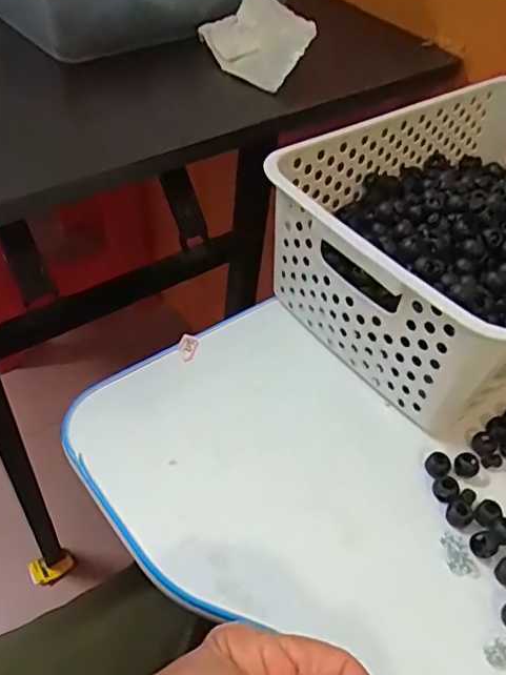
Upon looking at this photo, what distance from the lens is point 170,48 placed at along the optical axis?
53.7cm

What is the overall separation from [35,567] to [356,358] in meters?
0.77

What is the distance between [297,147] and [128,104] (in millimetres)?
266

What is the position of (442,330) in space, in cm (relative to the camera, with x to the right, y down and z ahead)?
(10.4, -0.4, 32.6)

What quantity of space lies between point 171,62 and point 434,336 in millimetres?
366

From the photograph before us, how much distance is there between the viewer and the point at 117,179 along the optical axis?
15.81 inches

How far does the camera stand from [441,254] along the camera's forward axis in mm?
404

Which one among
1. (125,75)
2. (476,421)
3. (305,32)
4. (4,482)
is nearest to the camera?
(476,421)

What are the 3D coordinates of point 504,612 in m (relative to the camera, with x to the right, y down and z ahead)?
(0.134, 0.147, 0.309)

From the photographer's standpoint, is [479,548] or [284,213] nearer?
[479,548]

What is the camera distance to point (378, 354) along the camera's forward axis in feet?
1.25

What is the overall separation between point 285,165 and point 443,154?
0.610 feet

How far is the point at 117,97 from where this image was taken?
58.8 centimetres

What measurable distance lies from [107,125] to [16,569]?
92.6 centimetres

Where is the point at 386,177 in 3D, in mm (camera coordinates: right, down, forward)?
(107, -128, 478)

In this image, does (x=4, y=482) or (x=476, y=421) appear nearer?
(x=476, y=421)

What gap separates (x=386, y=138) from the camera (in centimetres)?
45.6

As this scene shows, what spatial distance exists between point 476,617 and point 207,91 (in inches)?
18.64

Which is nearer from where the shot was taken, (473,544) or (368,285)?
(473,544)

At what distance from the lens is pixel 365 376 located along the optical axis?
0.40 metres

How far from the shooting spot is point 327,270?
385 mm

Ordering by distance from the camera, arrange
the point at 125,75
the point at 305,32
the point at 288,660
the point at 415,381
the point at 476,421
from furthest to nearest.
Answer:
1. the point at 125,75
2. the point at 305,32
3. the point at 476,421
4. the point at 415,381
5. the point at 288,660

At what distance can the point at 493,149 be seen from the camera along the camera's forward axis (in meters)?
0.54
